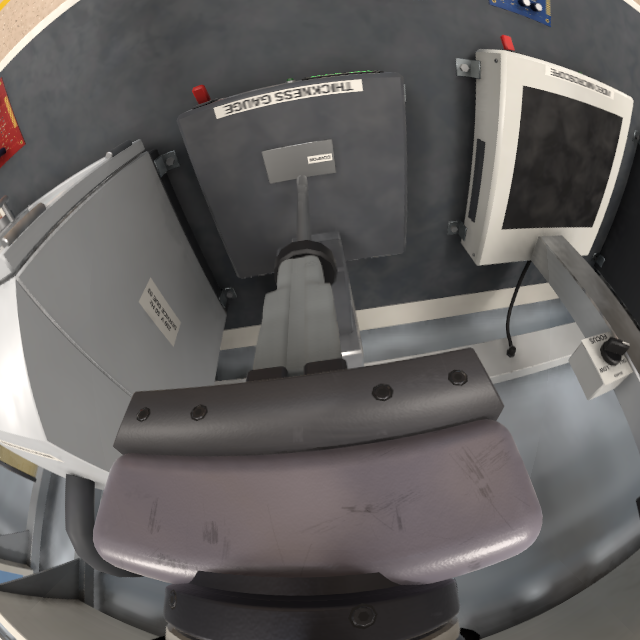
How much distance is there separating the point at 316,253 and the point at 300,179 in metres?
0.139

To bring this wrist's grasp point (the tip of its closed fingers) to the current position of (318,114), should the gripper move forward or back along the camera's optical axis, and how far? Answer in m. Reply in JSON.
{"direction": "forward", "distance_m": 0.094}

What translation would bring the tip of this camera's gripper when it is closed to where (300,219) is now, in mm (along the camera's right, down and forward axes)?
(-5, -50, 46)

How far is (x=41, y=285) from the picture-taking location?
0.471ft

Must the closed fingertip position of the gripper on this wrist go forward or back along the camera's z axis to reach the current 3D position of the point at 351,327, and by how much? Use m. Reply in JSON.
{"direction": "forward", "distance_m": 0.089}

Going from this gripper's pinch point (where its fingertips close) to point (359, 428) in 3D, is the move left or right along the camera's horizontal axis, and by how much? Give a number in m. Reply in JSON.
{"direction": "right", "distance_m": 0.016}

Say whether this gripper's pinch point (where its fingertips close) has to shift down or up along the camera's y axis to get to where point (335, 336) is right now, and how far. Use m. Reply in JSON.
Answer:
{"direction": "down", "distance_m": 0.026}

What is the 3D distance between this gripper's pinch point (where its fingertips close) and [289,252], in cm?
1.7

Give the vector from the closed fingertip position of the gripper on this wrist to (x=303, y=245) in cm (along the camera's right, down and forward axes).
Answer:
(0.0, -1.9, 0.1)

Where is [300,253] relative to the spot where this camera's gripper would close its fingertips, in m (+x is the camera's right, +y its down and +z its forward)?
(-0.002, -0.014, -0.002)

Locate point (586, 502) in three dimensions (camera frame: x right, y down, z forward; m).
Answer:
(0.502, 0.344, 0.309)

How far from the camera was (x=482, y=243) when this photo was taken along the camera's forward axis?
37.8 cm

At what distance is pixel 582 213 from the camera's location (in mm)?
323

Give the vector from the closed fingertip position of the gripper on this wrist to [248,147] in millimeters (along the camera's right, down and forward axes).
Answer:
(-67, -162, 115)

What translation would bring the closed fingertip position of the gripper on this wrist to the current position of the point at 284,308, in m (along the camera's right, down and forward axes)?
(-0.005, 0.016, -0.043)

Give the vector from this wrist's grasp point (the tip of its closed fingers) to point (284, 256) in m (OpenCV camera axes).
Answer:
(-0.010, -0.013, 0.001)

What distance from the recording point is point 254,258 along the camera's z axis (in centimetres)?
37.9

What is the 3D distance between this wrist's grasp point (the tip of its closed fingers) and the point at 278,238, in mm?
227

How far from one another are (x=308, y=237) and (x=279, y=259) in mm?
37
